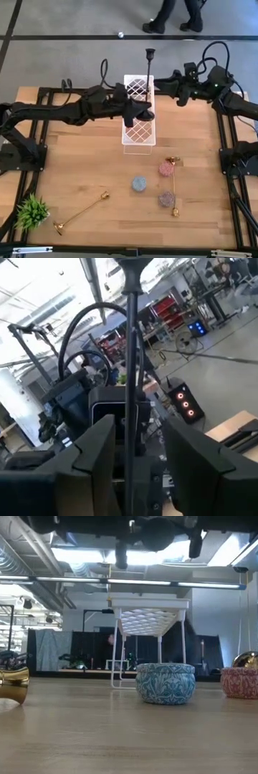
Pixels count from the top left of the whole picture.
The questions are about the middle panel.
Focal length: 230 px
From the lens, the spot at pixel (77, 283) is about 4.50 meters away.
Given the spot at pixel (168, 342) and the spot at pixel (232, 407), the farther one from the lens is the spot at pixel (168, 342).
The real-world distance between the spot at pixel (159, 295) and the spot at pixel (77, 283) is approximately 2.08 meters.
The photo places the spot at pixel (61, 283) at a depth of 4.25 meters.
Between the spot at pixel (223, 356) and the spot at pixel (208, 350), the nearer to the camera turns out to be the spot at pixel (223, 356).
Relative to the camera, the spot at pixel (159, 295) sits at a depth of 5.63 meters.
